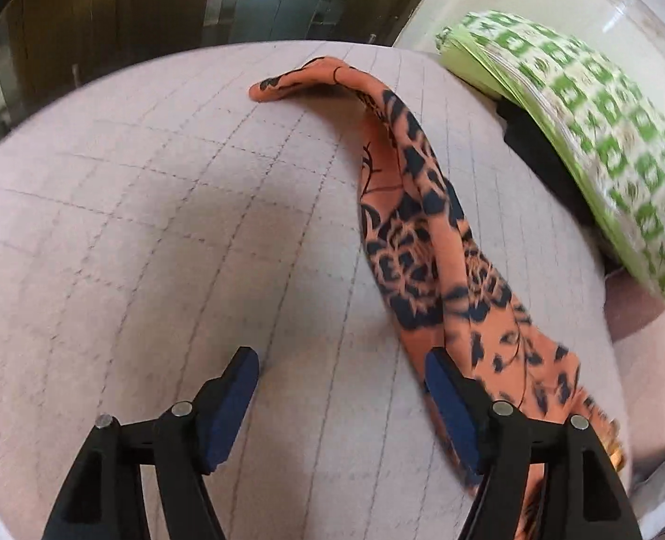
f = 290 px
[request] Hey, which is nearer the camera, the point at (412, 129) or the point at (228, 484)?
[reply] The point at (228, 484), I think.
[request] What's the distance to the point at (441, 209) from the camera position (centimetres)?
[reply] Roughly 12.8 centimetres from the viewpoint.
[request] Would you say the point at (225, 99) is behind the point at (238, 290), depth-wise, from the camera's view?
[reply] Yes
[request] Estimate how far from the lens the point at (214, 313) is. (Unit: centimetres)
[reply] Estimated at 12.4 centimetres.
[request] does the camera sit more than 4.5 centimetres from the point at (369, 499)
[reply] Yes
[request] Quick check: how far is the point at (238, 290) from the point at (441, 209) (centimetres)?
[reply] I'd say 10.5 centimetres.
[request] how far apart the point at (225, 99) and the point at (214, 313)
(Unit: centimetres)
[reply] Roughly 16.1 centimetres.
